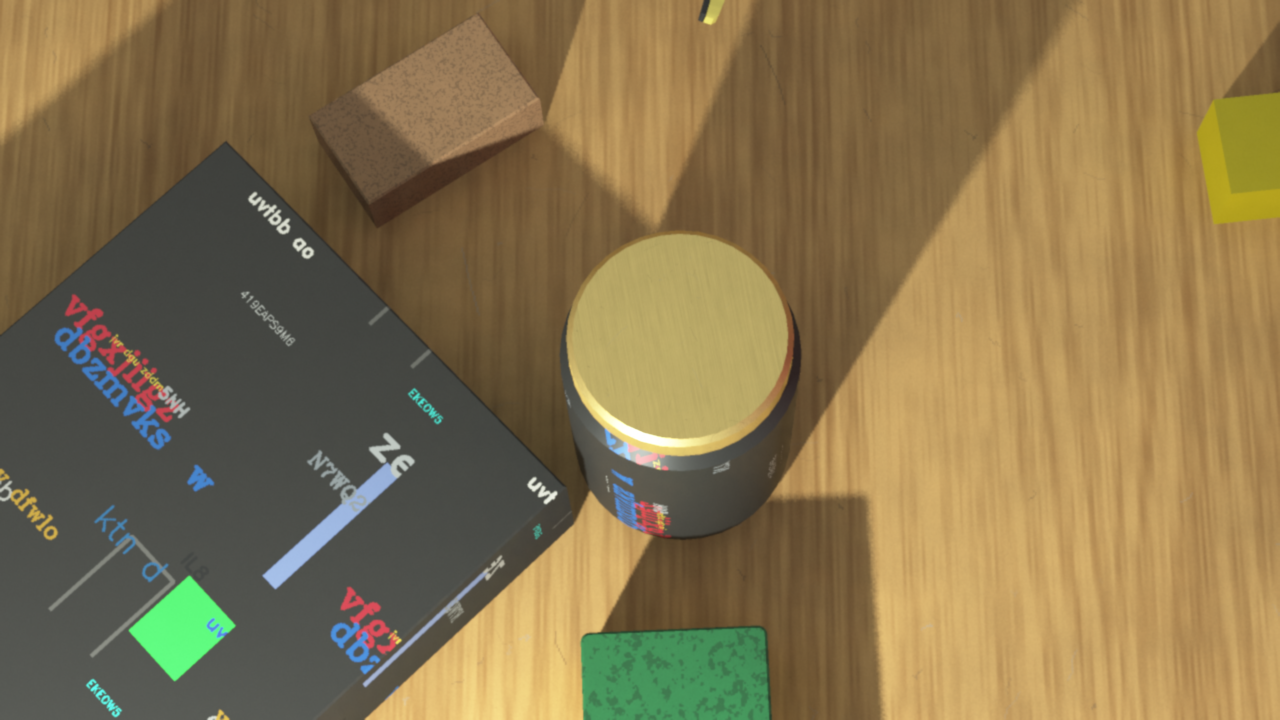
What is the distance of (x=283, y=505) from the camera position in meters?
0.849

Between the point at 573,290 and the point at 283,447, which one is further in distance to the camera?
the point at 573,290

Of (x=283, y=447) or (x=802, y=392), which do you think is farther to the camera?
(x=802, y=392)

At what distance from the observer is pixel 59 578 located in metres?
0.843

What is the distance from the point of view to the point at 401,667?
34.07 inches

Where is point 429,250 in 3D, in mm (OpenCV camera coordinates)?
(-81, -42, 937)

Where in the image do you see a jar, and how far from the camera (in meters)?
(681, 383), 0.787 meters

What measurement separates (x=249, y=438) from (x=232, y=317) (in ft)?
0.149

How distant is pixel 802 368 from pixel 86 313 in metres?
0.263

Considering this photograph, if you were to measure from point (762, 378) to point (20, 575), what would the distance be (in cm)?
26.8

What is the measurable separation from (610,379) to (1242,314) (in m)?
0.273

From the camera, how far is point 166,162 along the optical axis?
950 millimetres

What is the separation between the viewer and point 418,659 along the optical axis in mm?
876

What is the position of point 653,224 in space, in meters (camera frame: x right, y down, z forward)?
(0.005, -0.052, 0.938)

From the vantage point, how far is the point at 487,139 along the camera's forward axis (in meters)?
0.929

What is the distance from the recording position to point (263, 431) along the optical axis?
2.813 ft

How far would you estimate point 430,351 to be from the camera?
86.5cm
